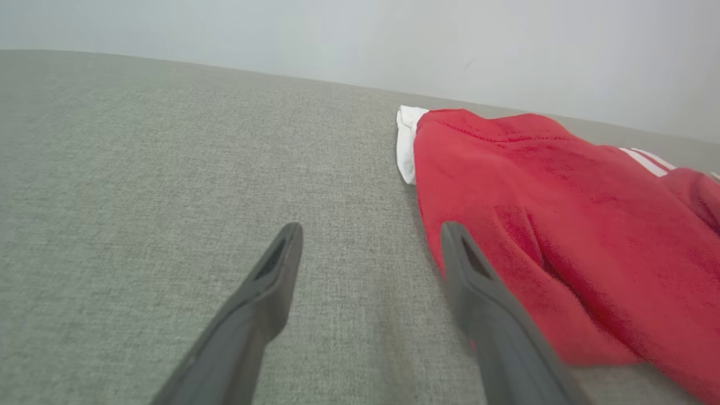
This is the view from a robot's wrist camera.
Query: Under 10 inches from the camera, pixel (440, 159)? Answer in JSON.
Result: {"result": true}
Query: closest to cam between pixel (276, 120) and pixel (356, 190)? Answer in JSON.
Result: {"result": "pixel (356, 190)"}
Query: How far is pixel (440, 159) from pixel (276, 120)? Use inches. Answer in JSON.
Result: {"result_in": 5.1}
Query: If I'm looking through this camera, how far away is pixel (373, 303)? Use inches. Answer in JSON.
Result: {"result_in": 5.9}
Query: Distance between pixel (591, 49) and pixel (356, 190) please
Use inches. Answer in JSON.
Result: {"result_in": 21.3}
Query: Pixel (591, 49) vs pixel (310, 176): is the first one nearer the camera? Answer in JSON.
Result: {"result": false}
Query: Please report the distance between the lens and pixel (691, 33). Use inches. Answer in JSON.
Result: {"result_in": 20.5}
